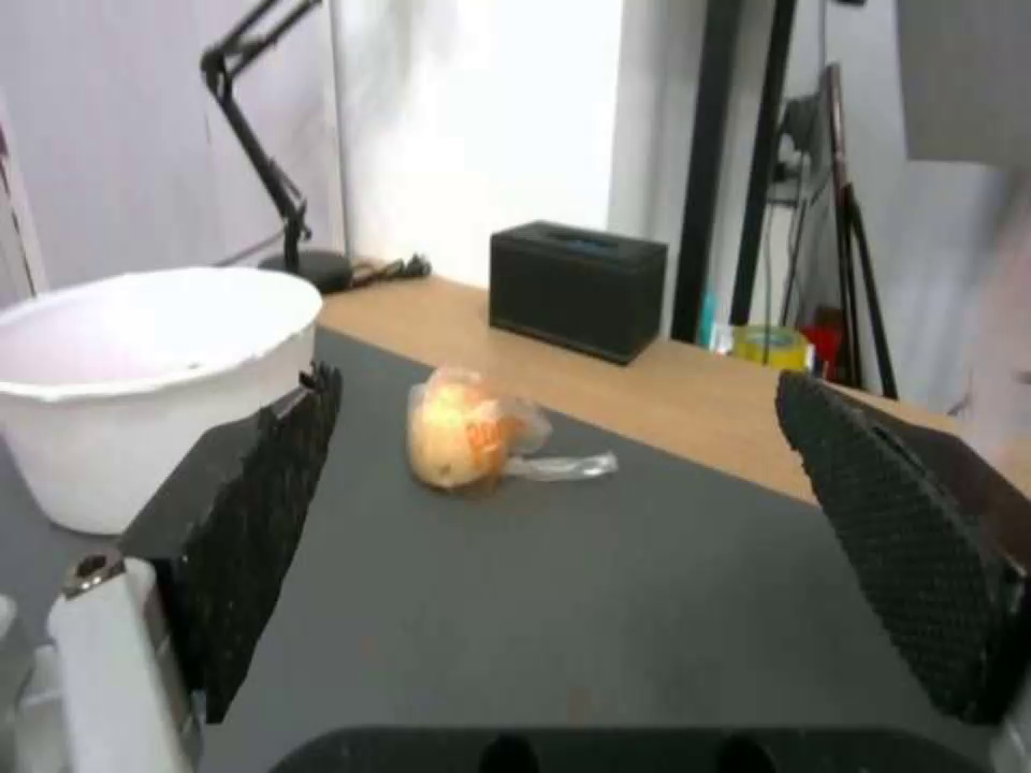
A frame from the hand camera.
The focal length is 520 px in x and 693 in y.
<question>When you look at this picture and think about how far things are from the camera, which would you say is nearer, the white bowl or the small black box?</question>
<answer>The white bowl is the nearer one.</answer>
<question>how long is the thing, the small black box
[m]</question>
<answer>Roughly 0.221 meters at its longest.</answer>
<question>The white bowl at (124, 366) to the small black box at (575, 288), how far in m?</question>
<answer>0.459 meters or so.</answer>
